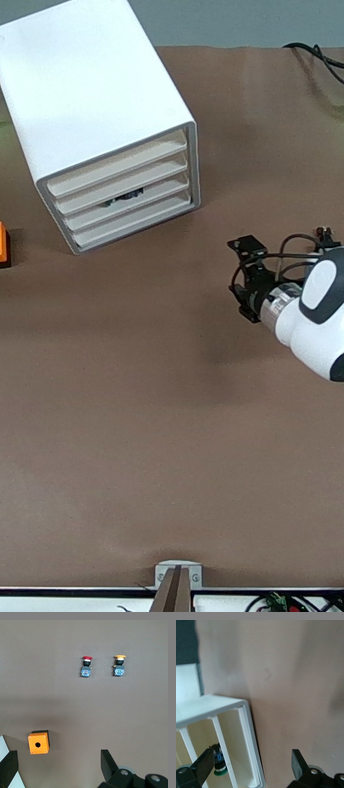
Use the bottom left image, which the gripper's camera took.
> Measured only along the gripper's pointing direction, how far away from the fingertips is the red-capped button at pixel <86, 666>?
about 16.0 inches
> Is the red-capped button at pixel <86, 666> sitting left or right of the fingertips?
right
